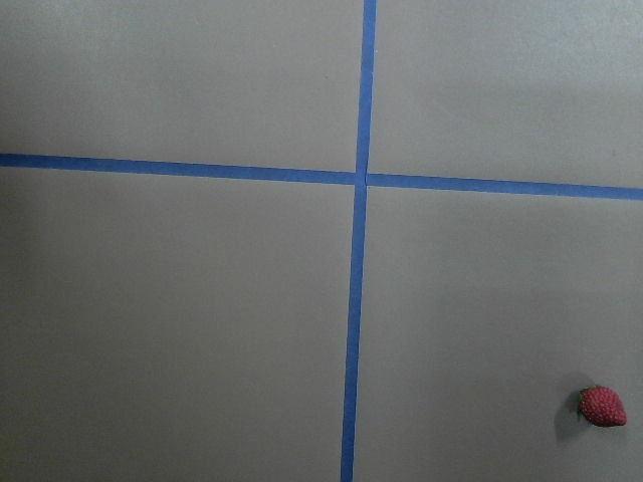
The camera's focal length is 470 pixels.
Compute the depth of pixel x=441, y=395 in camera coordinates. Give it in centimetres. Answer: about 37.7cm
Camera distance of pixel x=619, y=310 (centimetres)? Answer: about 38.1cm
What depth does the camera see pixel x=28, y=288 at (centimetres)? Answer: about 36.2cm
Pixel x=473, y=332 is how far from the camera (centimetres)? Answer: about 37.7cm
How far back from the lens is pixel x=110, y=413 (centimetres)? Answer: about 36.7cm
